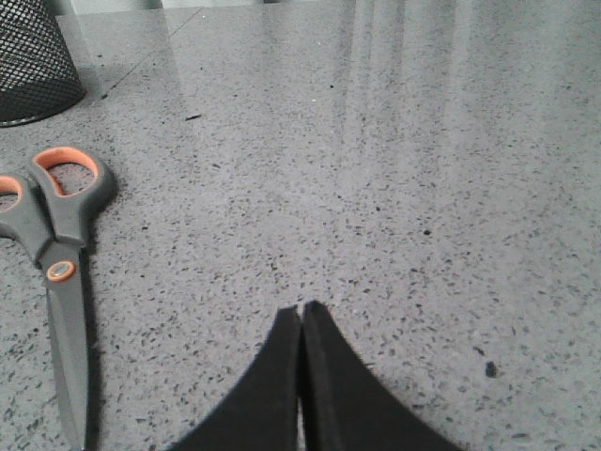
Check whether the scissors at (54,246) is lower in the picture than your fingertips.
no
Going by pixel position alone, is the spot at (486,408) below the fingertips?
yes
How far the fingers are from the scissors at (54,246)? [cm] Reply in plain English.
roughly 14.6 cm
